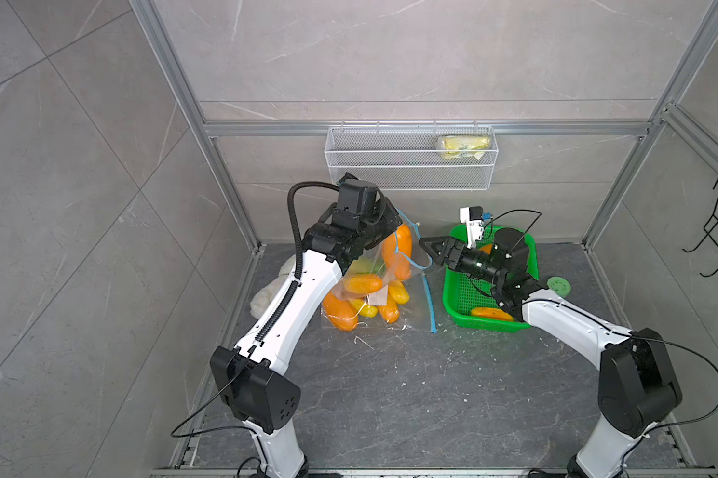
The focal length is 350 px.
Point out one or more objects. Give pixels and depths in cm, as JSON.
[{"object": "yellow packet in wire basket", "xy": [448, 142], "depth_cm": 87.1}]
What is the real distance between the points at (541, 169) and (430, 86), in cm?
41.8
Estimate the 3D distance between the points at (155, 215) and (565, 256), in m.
1.189
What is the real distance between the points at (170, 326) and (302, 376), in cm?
33.2
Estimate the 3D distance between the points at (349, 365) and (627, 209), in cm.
96.2
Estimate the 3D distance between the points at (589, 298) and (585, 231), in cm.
28.6
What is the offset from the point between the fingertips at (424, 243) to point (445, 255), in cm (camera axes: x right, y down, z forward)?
3.8, 3.2, -8.3
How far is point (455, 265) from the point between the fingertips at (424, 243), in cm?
10.8
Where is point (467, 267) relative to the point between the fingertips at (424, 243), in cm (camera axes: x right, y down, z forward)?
8.8, 5.6, -6.2
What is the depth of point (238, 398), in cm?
49.3
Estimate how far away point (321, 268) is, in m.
0.524
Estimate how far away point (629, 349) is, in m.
0.512
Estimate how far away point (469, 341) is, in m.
0.989
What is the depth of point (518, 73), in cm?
83.4
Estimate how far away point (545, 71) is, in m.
0.845
